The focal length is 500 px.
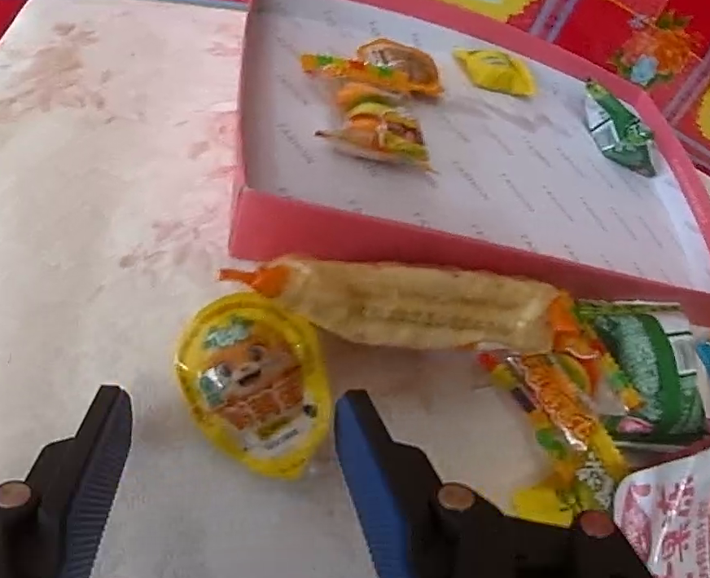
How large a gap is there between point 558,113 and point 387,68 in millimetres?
137

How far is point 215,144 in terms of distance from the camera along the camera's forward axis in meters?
0.179

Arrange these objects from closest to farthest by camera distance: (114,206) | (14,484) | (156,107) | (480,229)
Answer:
(14,484)
(114,206)
(156,107)
(480,229)

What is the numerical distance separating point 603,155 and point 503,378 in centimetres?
20.3

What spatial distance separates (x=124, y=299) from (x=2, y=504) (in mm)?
82

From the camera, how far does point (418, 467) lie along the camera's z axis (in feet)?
0.298

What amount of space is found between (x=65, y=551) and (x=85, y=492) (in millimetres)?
15

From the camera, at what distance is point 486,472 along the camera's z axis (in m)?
0.148

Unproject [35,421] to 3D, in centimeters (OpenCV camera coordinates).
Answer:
(-8.1, 3.6, 10.7)

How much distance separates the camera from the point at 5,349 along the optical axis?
112 millimetres

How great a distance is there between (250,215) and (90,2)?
7.25 inches

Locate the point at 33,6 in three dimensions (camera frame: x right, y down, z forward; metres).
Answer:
(-0.163, -0.154, 0.194)

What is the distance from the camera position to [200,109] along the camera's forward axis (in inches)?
7.36

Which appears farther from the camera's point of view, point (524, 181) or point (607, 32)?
point (607, 32)

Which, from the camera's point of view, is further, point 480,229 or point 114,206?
point 480,229

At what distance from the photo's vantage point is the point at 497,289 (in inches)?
5.21

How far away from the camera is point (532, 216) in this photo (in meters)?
0.219

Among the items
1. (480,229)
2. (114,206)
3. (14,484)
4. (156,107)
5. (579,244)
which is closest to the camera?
(14,484)

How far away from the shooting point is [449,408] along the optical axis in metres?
0.155

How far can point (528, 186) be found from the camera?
9.04 inches

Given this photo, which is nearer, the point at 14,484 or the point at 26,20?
the point at 14,484

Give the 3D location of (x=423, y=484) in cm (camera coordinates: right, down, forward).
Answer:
(1.4, 3.5, 8.6)

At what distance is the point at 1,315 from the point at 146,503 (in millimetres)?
68
